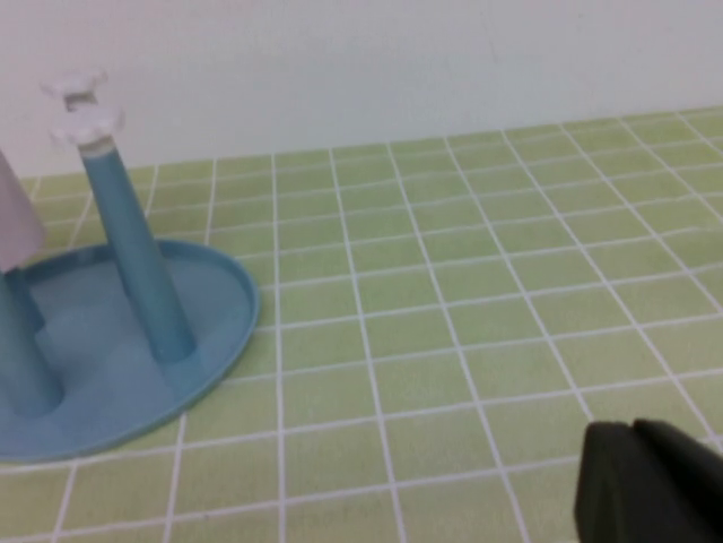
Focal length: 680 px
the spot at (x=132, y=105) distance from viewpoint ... 0.572 metres
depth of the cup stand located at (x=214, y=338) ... 0.402 metres
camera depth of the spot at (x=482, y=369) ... 0.372 metres
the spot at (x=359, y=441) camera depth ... 0.336 metres
